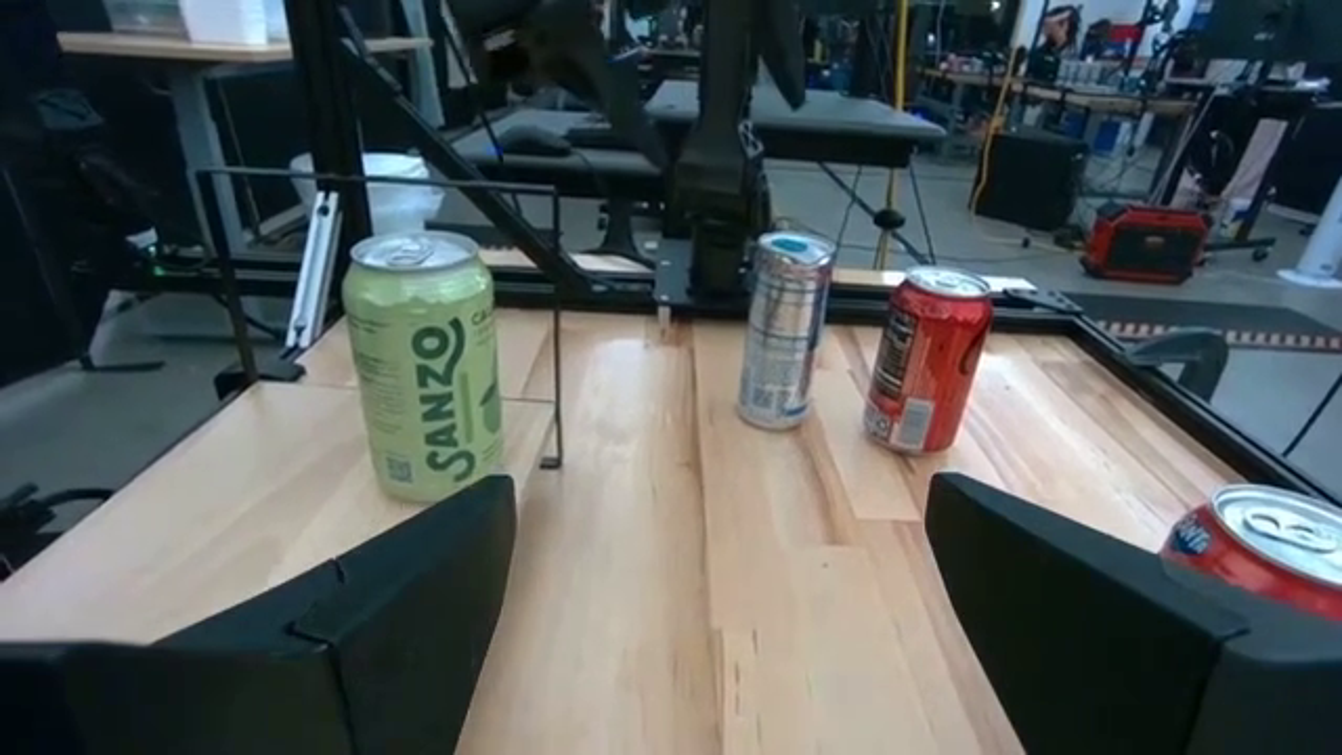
If I exchange the positions of the silver can near [787, 332] and the green can near [424, 365], which way does the green can near [424, 365] travel in this photo, left or right?
Answer:
right
Would shifting the silver can near [787, 332] to the left, in the camera's view, reduce its clearance from the green can near [424, 365]?
Answer:
yes
